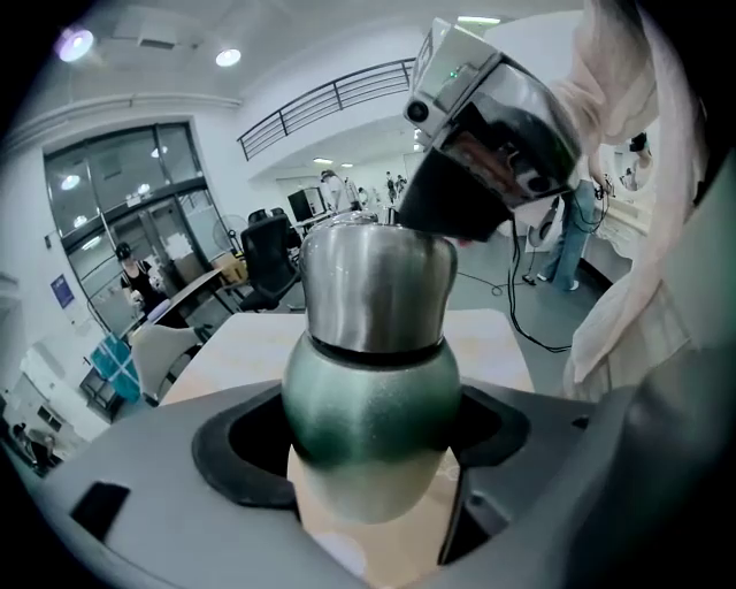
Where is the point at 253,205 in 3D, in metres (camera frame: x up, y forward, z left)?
(2.491, 4.032, 3.238)

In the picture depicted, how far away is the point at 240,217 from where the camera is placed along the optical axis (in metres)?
3.66

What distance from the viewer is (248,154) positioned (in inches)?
137.28

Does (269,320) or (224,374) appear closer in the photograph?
(224,374)

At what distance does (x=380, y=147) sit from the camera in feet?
13.01

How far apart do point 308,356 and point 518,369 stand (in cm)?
25.6

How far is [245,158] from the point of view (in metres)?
3.55

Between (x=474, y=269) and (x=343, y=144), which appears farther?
(x=343, y=144)

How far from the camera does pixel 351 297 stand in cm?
6.8

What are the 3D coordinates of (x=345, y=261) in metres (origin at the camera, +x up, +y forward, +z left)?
(0.013, 0.067, 0.009)

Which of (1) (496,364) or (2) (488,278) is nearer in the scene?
(1) (496,364)

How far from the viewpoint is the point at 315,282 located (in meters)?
0.07

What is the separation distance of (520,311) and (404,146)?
4911 mm

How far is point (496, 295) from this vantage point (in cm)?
139.8

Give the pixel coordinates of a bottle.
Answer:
(372, 403)

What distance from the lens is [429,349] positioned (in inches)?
2.98

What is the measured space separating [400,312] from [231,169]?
5.84m

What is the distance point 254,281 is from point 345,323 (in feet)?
4.18
